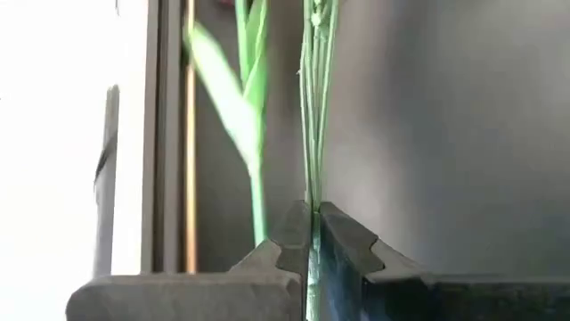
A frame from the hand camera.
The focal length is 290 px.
Question: Compute the up-down displacement of the smooth green stem located at column 246, row 68 from the gripper's pointing axis in the gripper's own frame. I need it in millimeters. Roughly is fine. Just the number. Positive means up.
Answer: 50

Question: How much further along its pointing direction must the tool tip go to reach the level of the smooth green stem located at column 246, row 68? I need it in millimeters. Roughly is fine. Just the number.
Answer: 86

Question: Does the smooth green stem located at column 246, row 68 lie left or right of the jaws?
Answer: left

